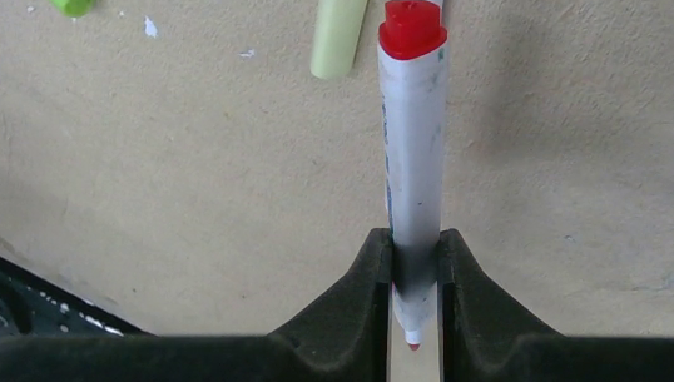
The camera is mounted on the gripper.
camera-to-spot at <14, 60> distance (cm):
23.5
camera-to-spot at <347, 184> distance (cm):
19.3
camera-to-spot at <232, 263> distance (cm):
26.2
camera-to-spot at <20, 165> distance (cm):
29.1
camera-to-spot at <90, 49> distance (cm):
20.9
camera-to-spot at <282, 289> distance (cm):
25.8
the spot at <560, 117> to the spot at <14, 60> dist (cm):
21.3
3D dist the spot at <232, 263> to the spot at <90, 49> (cm):
10.8
